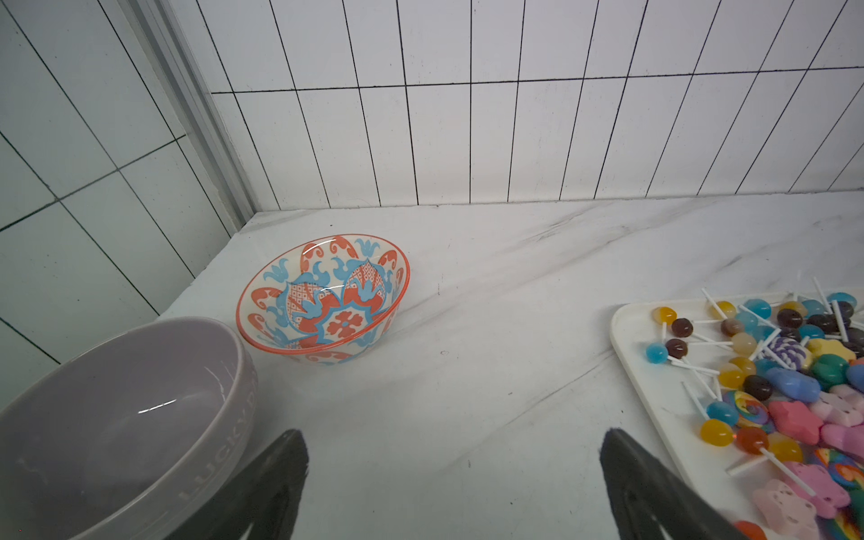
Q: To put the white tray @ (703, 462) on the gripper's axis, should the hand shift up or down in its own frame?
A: In gripper coordinates, the vertical direction toward the white tray @ (703, 462) is down.
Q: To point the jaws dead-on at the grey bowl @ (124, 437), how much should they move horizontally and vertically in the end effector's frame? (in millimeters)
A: To center the grey bowl @ (124, 437) on the tool axis, the gripper moves 178 millimeters to the left and 64 millimeters down.
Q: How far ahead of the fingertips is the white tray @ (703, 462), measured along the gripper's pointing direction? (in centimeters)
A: I'd say 4.5 centimeters.
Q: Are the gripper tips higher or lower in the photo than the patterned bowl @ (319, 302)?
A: In the photo, the gripper tips appear lower than the patterned bowl @ (319, 302).
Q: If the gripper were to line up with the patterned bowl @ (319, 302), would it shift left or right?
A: Left, that's it.
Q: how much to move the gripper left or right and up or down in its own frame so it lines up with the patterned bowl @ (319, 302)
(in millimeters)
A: It's 108 millimeters to the left and 50 millimeters down.
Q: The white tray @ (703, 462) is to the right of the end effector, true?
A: Yes.
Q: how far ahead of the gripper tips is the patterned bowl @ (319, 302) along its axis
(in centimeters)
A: I'd say 15.6 centimeters.
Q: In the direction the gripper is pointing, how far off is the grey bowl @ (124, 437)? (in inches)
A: Something like 1.9 inches.
